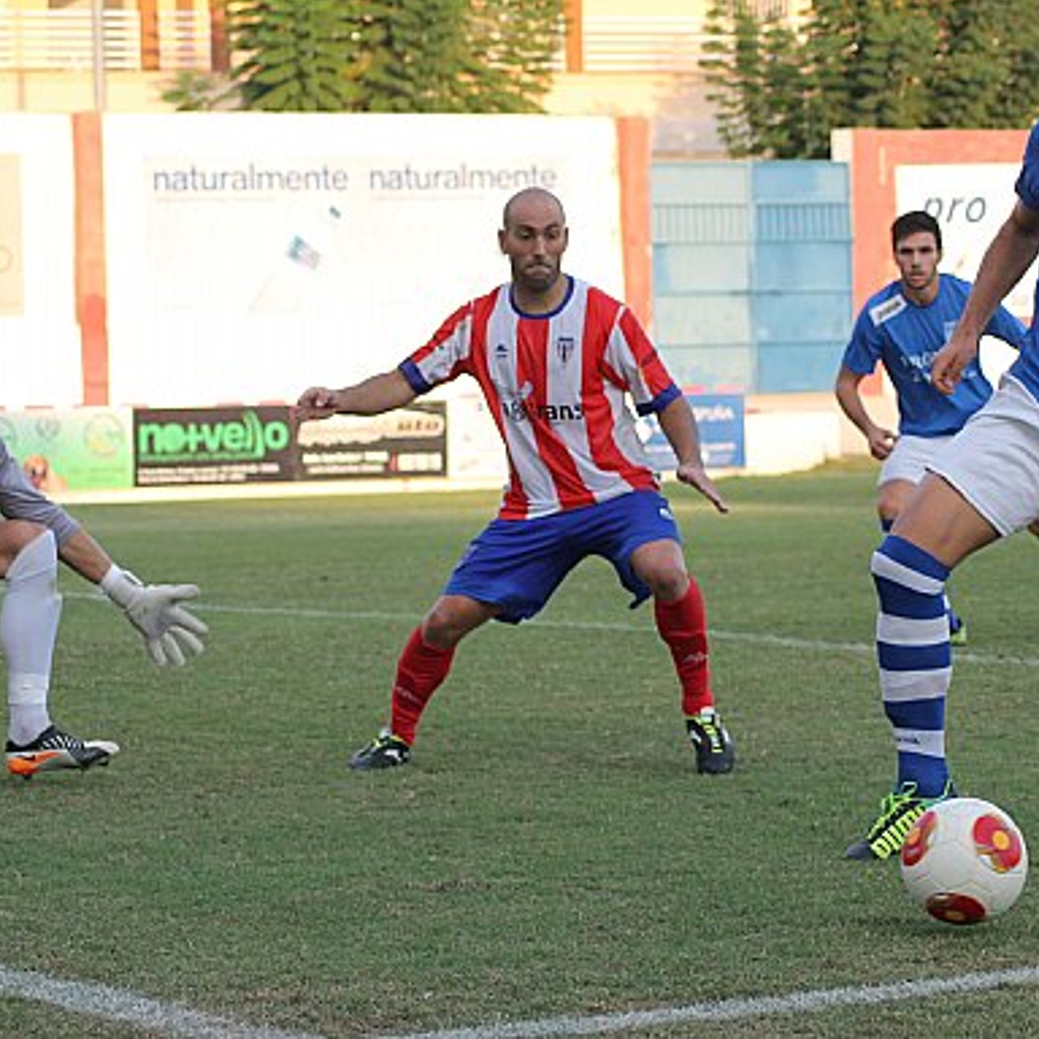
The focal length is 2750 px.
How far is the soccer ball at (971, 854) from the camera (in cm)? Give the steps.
Endpoints: (899, 861), (1028, 861)
Actual size ≈ 29.7 cm
Size in pixels = 1028 - 899 = 129 px
Distance from the camera = focal length * actual size / size in pixels = 2750 * 29.7 / 129 = 633.1 cm
